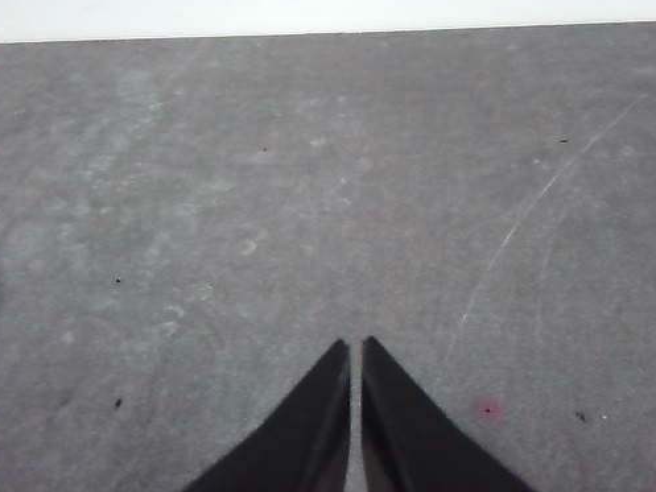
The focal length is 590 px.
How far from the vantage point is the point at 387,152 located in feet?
1.461

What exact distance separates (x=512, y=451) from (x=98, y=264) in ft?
0.807

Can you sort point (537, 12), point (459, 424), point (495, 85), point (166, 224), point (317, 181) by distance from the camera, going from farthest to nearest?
point (537, 12), point (495, 85), point (317, 181), point (166, 224), point (459, 424)

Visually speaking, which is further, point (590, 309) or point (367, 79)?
point (367, 79)

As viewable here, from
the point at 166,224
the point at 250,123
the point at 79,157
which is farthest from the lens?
the point at 250,123

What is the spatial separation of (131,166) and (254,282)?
176 millimetres

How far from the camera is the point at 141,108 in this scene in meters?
0.535

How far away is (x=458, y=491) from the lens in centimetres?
7.2

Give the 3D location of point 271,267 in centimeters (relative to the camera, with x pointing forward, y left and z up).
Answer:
(34.1, 3.2, -1.2)

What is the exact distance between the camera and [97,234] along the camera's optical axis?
37.9 centimetres

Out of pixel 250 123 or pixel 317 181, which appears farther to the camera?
pixel 250 123

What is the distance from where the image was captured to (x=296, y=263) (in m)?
0.343

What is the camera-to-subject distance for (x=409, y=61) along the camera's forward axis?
59.8 centimetres

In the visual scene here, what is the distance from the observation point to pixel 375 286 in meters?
0.322

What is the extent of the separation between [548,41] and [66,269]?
52.7 centimetres

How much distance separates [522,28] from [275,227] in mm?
455

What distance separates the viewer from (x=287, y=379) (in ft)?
0.898

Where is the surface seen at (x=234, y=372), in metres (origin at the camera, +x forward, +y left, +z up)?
(0.279, 0.043, -0.058)

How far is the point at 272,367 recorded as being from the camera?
28.0cm

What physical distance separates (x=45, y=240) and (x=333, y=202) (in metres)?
0.179

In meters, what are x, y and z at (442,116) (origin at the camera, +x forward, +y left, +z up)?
(0.490, -0.096, 0.108)

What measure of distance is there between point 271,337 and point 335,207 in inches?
4.71
